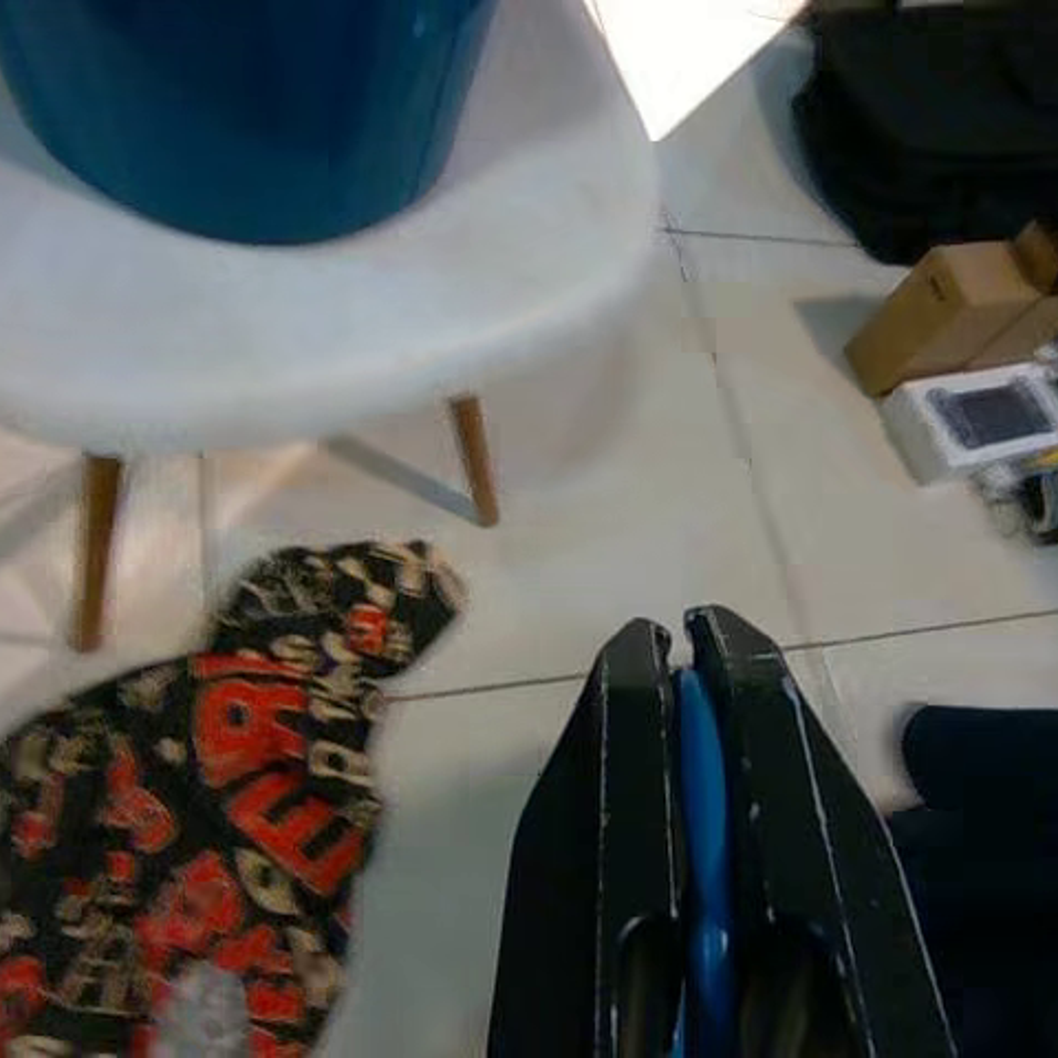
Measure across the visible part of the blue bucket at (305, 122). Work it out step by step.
True size ≈ 20.1 cm
Edges: (27, 122), (457, 122)
Size in pixels = 457 - 27 = 430 px
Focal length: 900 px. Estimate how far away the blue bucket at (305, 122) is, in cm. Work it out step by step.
Distance = focal length · true size / size in pixels = 900 · 20.1 / 430 = 42.1 cm
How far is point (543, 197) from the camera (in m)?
0.537
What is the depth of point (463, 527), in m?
0.861
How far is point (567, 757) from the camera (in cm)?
8.0
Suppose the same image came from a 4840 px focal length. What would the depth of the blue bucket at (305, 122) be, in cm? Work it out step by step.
Distance = focal length · true size / size in pixels = 4840 · 20.1 / 430 = 226.2 cm
